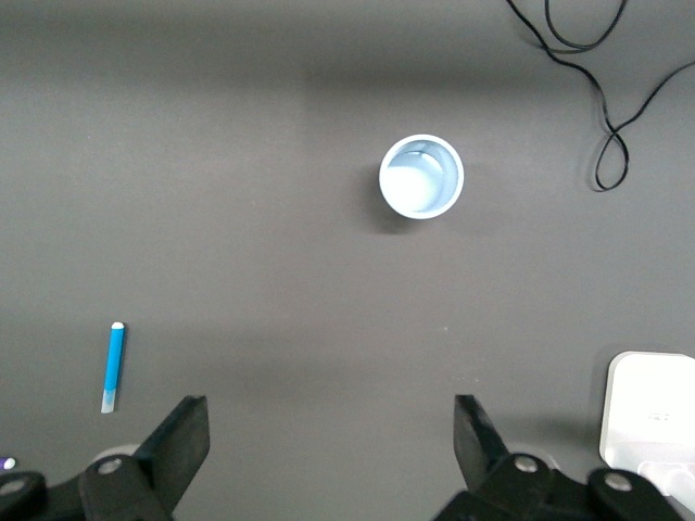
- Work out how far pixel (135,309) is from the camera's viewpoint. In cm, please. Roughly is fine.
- 59 centimetres.
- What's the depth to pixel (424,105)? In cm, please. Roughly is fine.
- 54 centimetres.
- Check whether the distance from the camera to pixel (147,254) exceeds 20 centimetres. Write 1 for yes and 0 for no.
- 1
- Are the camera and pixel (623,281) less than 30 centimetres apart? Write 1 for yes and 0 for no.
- 0
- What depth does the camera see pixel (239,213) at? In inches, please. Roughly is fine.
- 22 inches.
